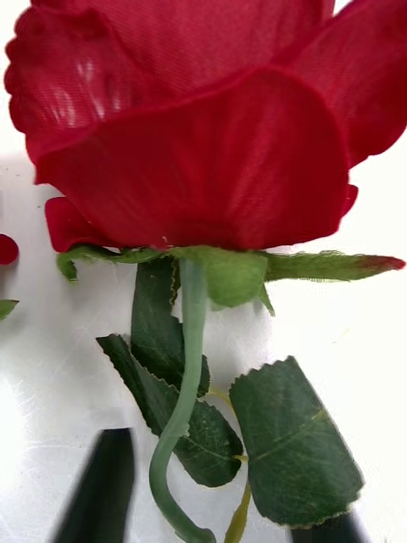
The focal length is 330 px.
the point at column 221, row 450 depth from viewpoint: 9.3 cm
